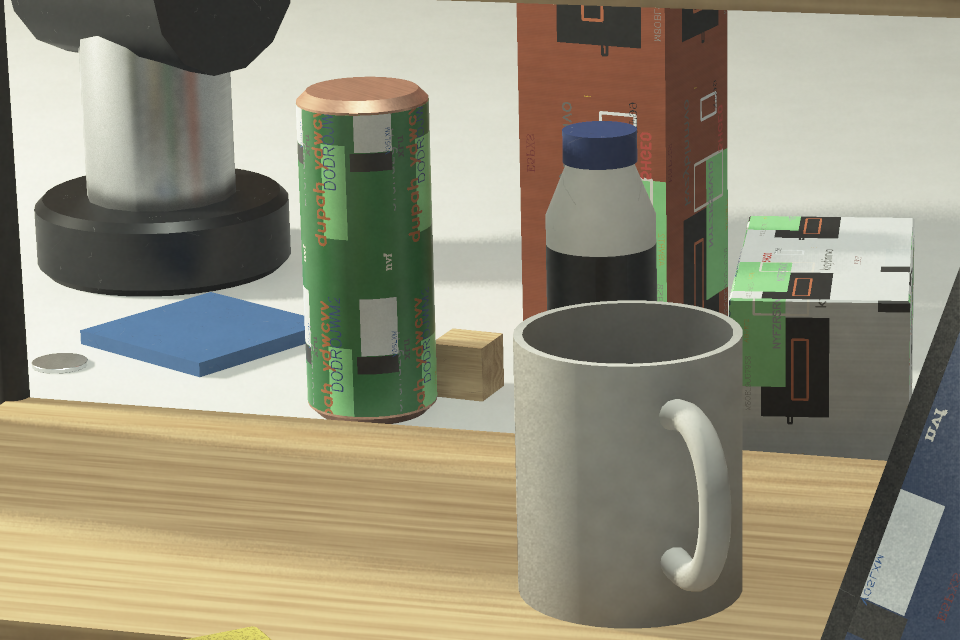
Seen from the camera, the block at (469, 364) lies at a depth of 133 centimetres.
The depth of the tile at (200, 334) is 141 centimetres.
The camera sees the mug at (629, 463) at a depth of 102 centimetres.
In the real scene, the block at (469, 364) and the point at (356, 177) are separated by 10 centimetres, point to point.
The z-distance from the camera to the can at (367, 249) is 128 centimetres.
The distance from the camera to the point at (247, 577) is 109 centimetres.
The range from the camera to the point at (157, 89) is 149 centimetres.
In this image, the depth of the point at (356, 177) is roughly 127 centimetres.
